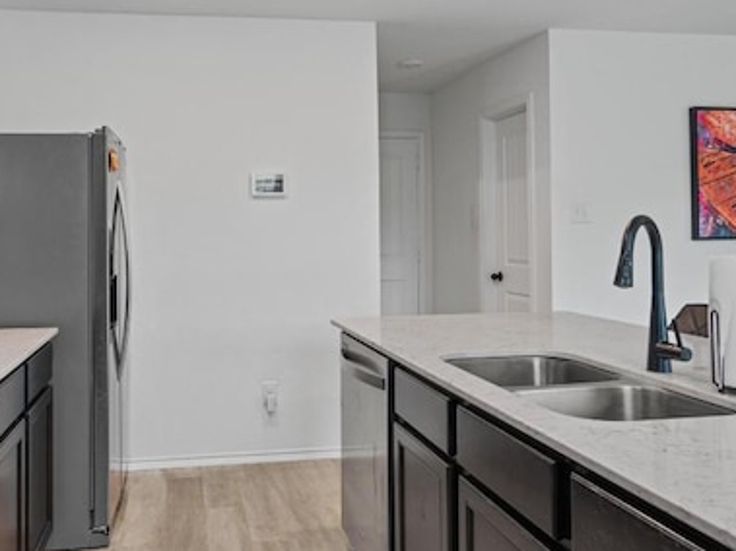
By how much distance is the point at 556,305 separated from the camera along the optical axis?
4342 millimetres

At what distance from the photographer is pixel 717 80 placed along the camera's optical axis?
183 inches

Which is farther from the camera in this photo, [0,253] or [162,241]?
[162,241]

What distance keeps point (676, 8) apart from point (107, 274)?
11.0 feet

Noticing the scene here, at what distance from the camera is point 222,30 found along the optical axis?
3.71 m

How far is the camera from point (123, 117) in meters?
3.59

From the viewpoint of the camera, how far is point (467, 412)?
5.45ft

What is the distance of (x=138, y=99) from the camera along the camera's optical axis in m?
3.61

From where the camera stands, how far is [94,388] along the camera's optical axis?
2.66 metres

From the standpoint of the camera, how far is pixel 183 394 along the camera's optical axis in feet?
12.3

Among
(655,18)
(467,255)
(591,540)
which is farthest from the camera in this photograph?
(467,255)

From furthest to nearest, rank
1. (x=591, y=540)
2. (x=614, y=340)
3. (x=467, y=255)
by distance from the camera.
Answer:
(x=467, y=255) → (x=614, y=340) → (x=591, y=540)

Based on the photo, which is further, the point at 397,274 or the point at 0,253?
the point at 397,274

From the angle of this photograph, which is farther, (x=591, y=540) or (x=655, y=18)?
(x=655, y=18)

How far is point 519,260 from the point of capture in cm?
483

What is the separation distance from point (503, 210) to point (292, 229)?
181cm

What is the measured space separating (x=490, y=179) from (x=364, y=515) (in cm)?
319

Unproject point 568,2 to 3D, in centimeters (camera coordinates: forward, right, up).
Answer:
(379, 104, 144)

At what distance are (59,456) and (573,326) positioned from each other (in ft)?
6.59

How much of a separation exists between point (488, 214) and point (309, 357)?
195 cm

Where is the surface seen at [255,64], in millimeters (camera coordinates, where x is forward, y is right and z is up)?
(3780, -629, 1177)

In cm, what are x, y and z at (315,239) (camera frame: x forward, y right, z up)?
(395, -31, 21)

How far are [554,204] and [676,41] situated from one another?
1302mm
